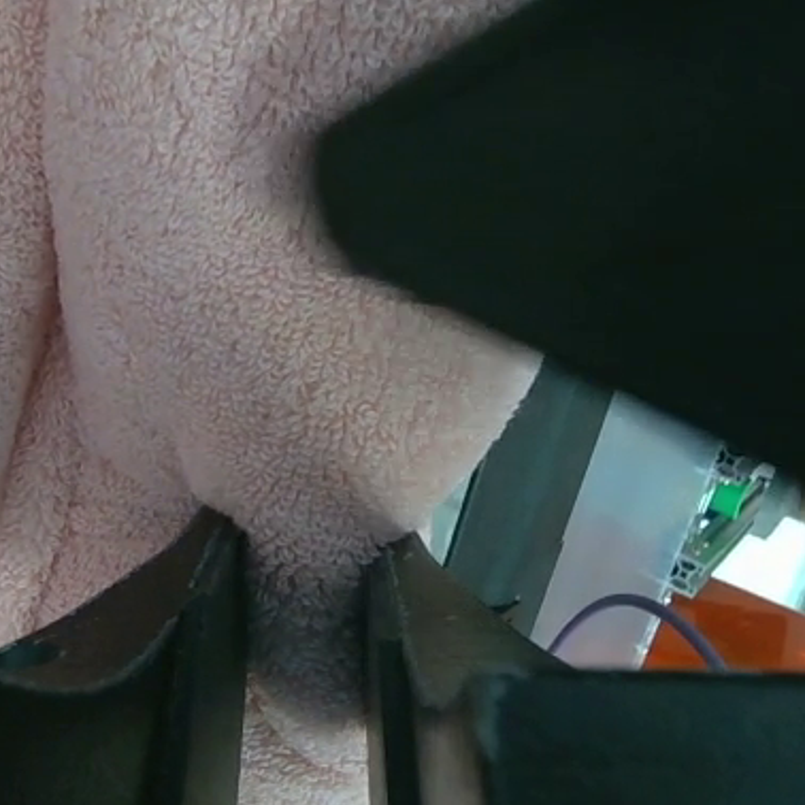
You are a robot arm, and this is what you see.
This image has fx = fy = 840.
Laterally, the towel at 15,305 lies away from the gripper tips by 4.7cm to the left.
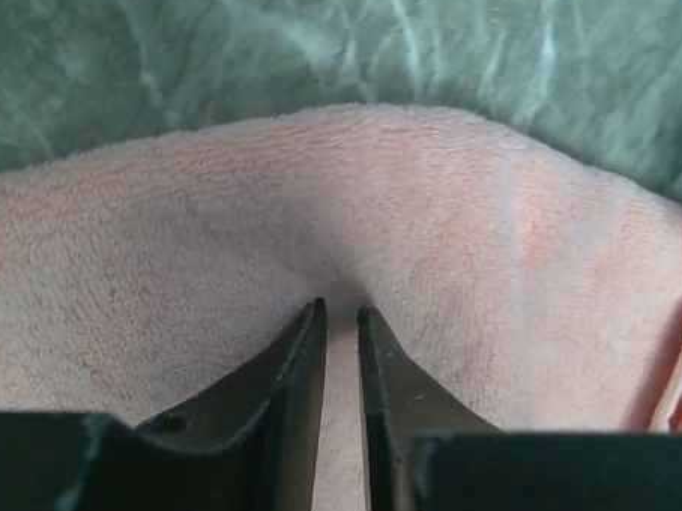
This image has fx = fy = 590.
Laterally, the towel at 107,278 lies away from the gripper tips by 5.3cm to the left.
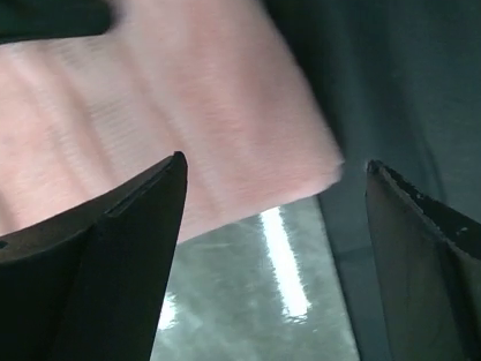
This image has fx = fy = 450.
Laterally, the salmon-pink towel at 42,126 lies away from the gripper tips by 13.4cm to the left.
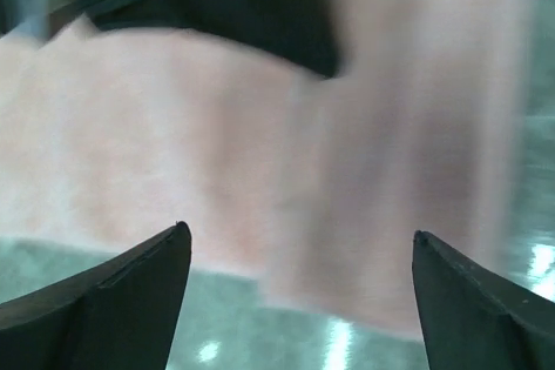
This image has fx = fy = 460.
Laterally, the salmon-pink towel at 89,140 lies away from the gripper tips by 15.2cm to the left.
